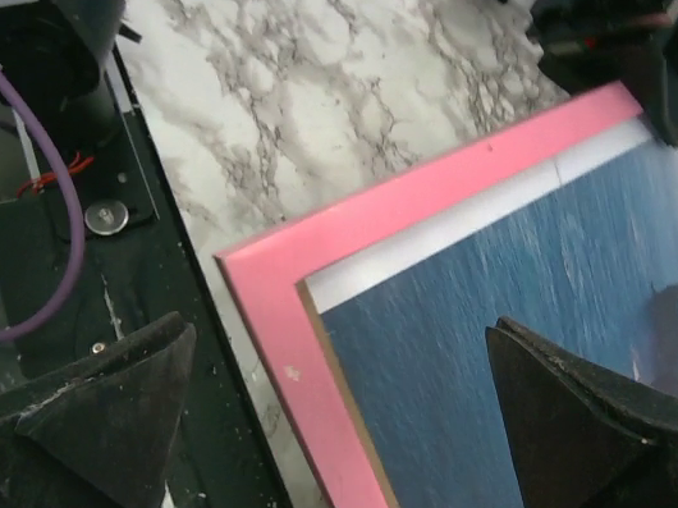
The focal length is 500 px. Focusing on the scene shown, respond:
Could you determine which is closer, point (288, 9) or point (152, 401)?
point (152, 401)

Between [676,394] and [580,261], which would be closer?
[580,261]

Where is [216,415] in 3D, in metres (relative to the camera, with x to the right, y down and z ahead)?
(-0.082, 0.108, 0.336)

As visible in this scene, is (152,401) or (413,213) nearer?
(152,401)

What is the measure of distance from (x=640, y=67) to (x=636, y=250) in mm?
97

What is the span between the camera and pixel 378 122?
0.468m

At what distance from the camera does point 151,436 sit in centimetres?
12.0

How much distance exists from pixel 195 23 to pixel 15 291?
0.294 metres

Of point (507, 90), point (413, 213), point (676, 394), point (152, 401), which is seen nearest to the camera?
point (152, 401)

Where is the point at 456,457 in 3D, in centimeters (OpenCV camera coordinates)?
(5.3, 9.2, 22.3)

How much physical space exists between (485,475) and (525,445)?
135 mm

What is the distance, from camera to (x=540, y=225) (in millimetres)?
241

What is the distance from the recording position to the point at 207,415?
0.335 m

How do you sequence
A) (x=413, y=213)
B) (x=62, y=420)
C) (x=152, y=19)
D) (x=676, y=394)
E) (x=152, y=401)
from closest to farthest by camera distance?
(x=62, y=420)
(x=152, y=401)
(x=413, y=213)
(x=676, y=394)
(x=152, y=19)

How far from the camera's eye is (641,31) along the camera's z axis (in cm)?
22.3

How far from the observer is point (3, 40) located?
29.3cm

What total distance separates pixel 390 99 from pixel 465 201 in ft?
0.951

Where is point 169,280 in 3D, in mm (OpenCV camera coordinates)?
(-124, 20, 372)

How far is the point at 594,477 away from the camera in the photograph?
78 mm

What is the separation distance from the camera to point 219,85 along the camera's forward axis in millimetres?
458

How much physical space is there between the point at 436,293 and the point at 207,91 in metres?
0.326

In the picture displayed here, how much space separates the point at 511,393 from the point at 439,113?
15.90 inches

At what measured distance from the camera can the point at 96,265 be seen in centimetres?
36.5
